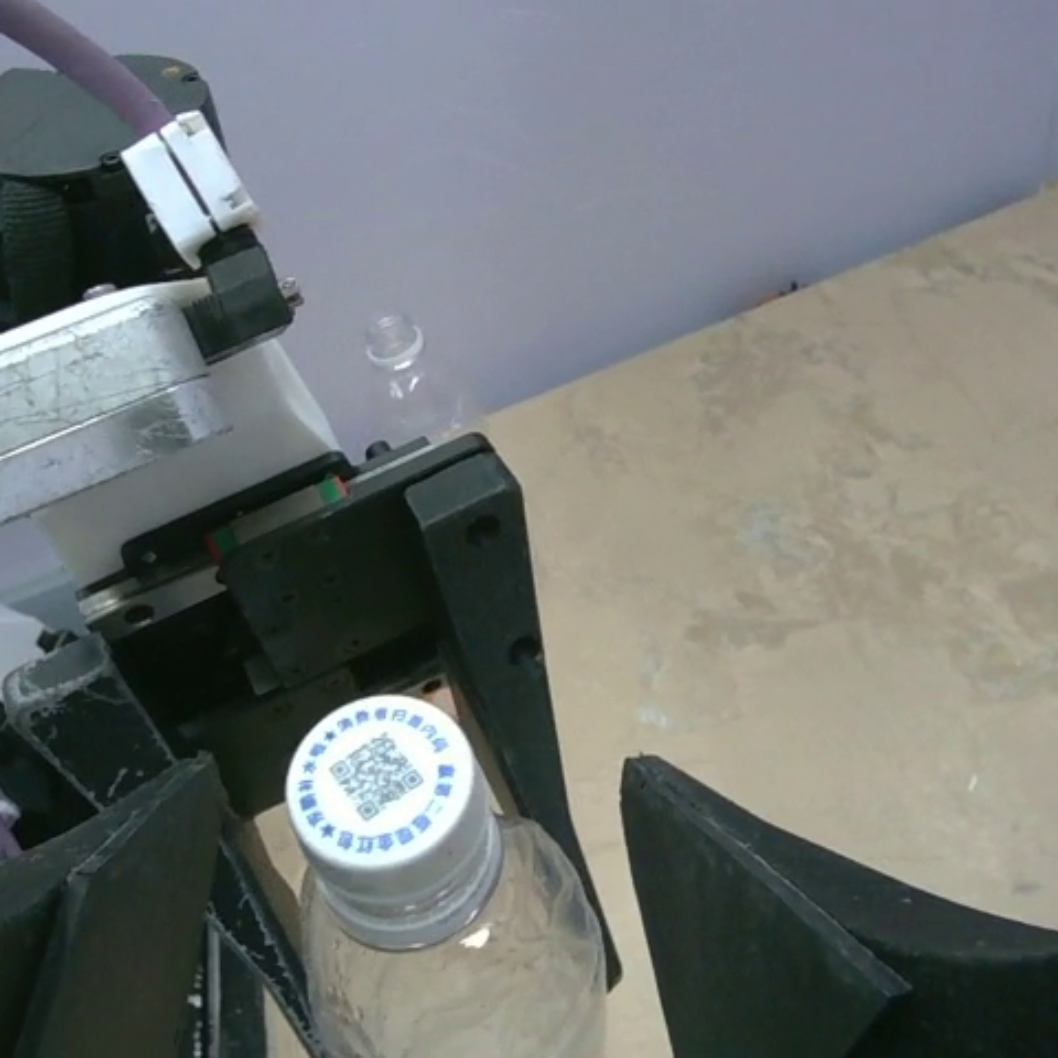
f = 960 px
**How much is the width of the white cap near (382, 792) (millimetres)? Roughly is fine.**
Roughly 28 mm.

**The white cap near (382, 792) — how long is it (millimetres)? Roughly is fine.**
About 40 mm.

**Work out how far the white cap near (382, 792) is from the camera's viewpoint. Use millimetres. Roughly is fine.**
About 143 mm from the camera.

